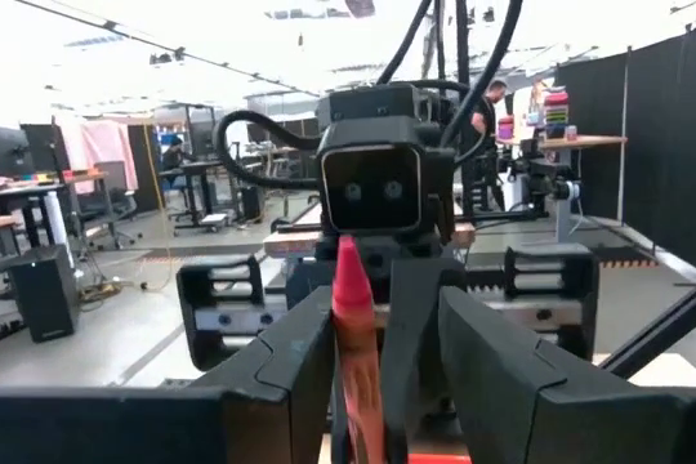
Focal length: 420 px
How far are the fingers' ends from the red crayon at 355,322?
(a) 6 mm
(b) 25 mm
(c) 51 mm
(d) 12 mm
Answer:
(b)
